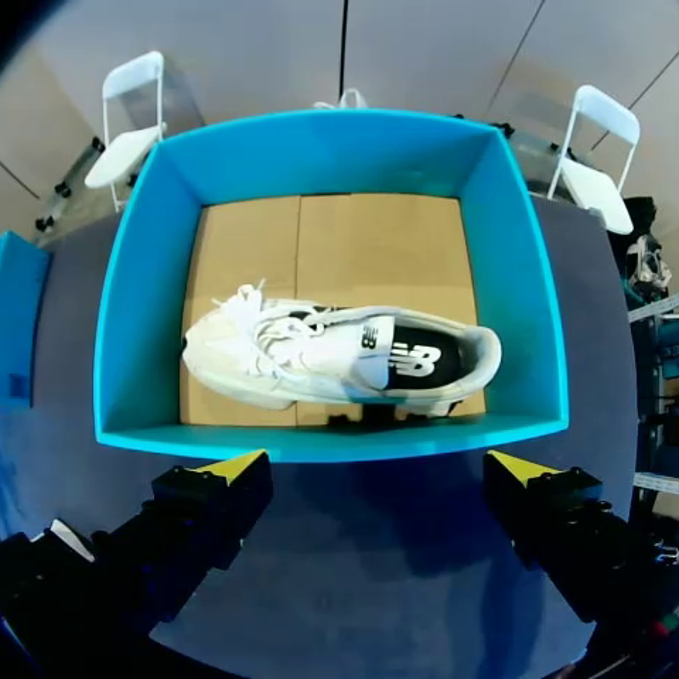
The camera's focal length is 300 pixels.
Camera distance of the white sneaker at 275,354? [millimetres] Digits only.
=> 224
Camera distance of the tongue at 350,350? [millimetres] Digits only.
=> 211
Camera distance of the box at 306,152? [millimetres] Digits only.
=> 266
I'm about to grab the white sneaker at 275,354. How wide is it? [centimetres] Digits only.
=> 7.1
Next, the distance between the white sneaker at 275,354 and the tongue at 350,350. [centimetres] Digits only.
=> 6.2
